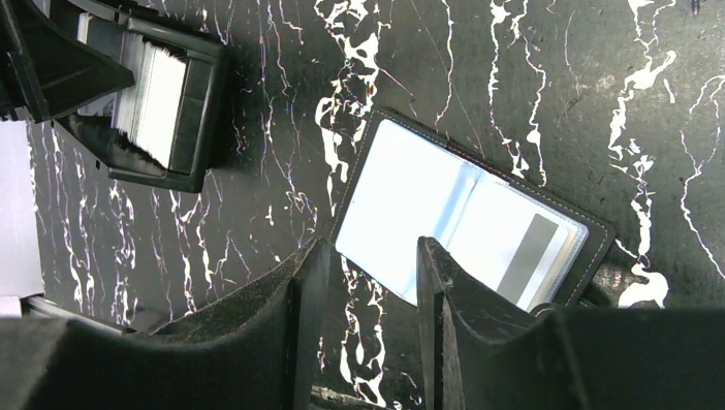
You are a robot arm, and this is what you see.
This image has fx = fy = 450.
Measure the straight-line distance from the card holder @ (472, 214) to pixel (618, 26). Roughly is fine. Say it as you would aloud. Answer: One hundred sixteen millimetres.
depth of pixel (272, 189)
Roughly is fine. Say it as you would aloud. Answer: Three hundred fifty-seven millimetres.
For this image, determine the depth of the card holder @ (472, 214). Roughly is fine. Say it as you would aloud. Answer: Two hundred forty-five millimetres.
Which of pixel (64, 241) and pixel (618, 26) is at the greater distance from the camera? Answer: Pixel (64, 241).
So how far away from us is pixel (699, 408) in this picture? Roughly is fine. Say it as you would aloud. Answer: Twenty-nine millimetres.
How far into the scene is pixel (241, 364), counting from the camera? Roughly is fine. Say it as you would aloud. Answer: Sixty-six millimetres.
